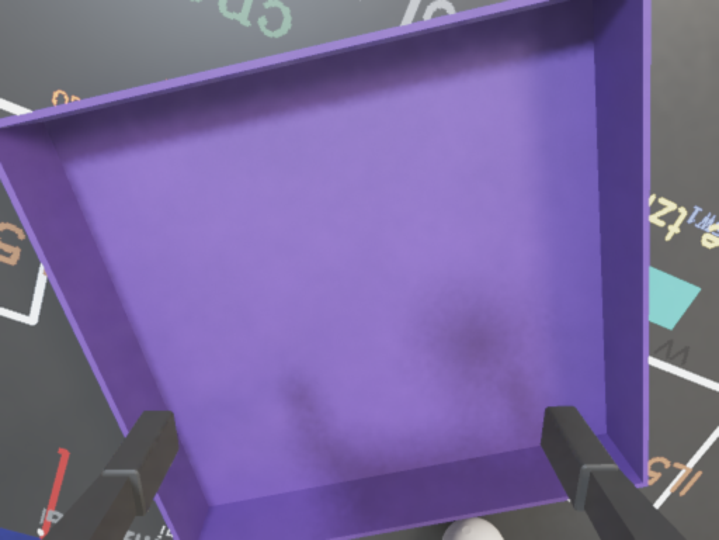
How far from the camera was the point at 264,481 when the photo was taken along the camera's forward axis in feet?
0.955

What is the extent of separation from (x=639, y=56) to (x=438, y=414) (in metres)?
0.194

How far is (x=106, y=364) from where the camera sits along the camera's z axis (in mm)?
224

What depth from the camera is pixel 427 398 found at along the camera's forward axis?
0.895 ft

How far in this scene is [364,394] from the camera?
0.271m

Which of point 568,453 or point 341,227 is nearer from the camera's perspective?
point 568,453

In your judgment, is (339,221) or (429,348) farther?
(429,348)

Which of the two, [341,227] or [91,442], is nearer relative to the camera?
[341,227]

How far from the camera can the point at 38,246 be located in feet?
0.645

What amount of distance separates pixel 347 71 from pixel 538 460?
0.228 meters

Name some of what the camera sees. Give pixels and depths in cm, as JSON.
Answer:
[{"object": "tray", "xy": [363, 265], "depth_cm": 24.3}]

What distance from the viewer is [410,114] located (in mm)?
218

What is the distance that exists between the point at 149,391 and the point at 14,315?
0.078 metres

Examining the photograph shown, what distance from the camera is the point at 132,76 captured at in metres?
0.212

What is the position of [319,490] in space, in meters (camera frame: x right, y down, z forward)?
(-0.024, 0.129, 0.291)

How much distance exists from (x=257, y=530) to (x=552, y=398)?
17.9cm

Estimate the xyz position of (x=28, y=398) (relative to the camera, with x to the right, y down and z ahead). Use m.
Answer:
(-0.180, 0.070, 0.270)

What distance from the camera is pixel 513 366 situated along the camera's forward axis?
0.267 metres
